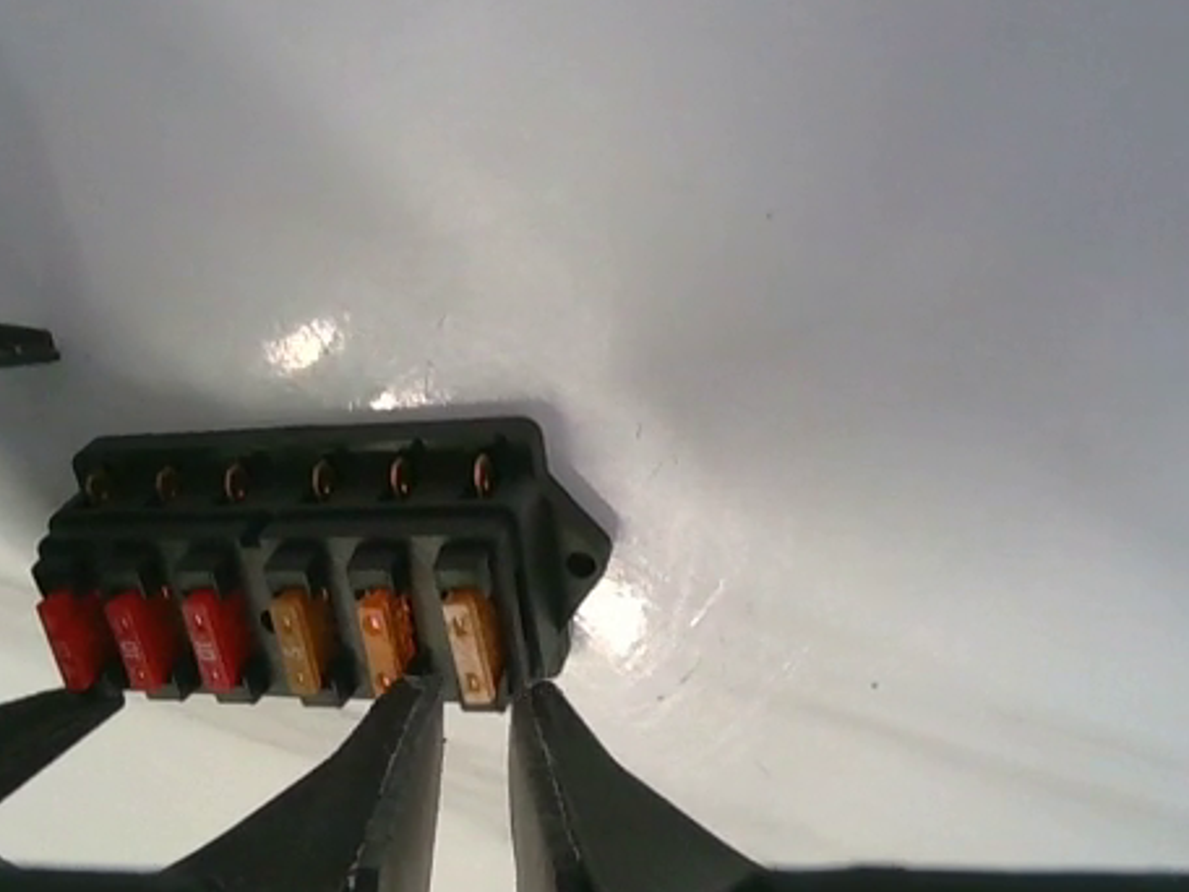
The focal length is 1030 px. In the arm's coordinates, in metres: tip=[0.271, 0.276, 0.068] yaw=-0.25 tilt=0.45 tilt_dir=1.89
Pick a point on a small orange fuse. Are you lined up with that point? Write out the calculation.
Small orange fuse: at (384, 609)
Where the gripper would land: (497, 613)
Gap right in the picture ≈ -0.018 m
Gap up in the picture ≈ 0.001 m
Picture right, in the arm's axes = (cos(yaw), sin(yaw)) = (cos(-0.25), sin(-0.25)) = (0.969, -0.247)
Picture up, in the arm's axes = (-sin(yaw), cos(yaw)) = (0.247, 0.969)
Move = gap right × picture right + gap up × picture up = -0.018 × (0.969, -0.247) + 0.001 × (0.247, 0.969) = (-0.017, 0.005) m
Target = tip + move = (0.271, 0.276) + (-0.017, 0.005) = (0.254, 0.281) m
Distance to move = √((-0.017)² + 0.005²) = 0.018 m
Lined up (within 0.02 m)? 0.018 < 0.02, so yes
